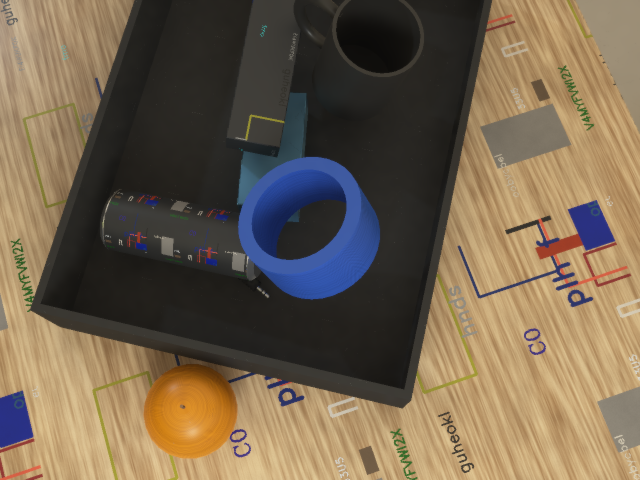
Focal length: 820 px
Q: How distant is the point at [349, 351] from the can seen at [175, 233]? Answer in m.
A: ~0.176 m
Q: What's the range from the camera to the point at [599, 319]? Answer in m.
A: ~0.704 m
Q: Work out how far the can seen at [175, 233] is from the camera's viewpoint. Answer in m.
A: ~0.666 m
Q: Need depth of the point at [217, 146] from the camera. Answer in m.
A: ~0.749 m
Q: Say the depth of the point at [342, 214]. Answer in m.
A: ~0.729 m
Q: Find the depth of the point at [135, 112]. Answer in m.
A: ~0.757 m
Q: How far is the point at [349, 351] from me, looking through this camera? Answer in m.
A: ~0.696 m
